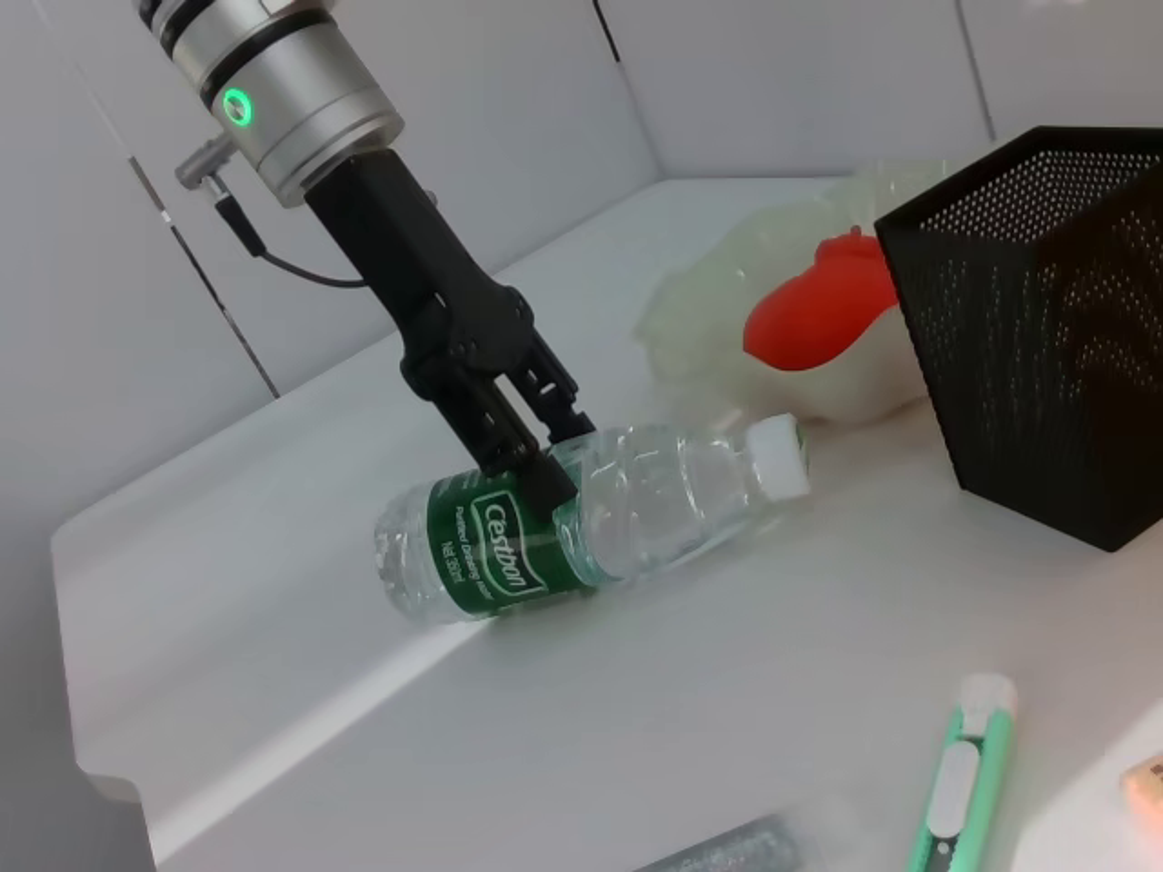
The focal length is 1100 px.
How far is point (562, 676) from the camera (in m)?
0.411
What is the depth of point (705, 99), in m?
0.897
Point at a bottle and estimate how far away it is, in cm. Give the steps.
Position in the image: (664, 491)
Edge pixels: (377, 568), (806, 456)
Size in the image = √((806 - 377)² + (568 - 456)²) = 443 px
Real size ≈ 17.7 cm
Distance = focal length · real size / size in the image = 1100 · 17.7 / 443 = 44.0 cm
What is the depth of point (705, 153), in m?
0.942
